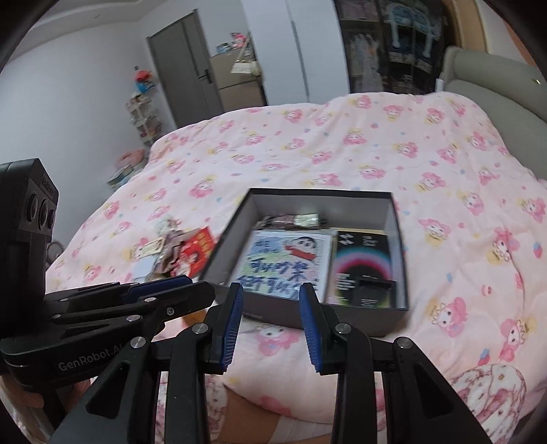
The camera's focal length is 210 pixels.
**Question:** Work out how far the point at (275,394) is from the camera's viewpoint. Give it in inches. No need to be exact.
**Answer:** 9 in.

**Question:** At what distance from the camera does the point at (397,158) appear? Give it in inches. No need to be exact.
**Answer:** 23 in.

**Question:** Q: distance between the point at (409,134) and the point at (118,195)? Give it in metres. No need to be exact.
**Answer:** 1.16 m.

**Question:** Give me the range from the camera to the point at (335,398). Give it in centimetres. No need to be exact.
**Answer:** 21 cm.

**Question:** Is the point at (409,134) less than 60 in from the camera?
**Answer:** Yep.

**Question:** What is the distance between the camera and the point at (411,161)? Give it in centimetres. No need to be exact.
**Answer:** 54 cm.

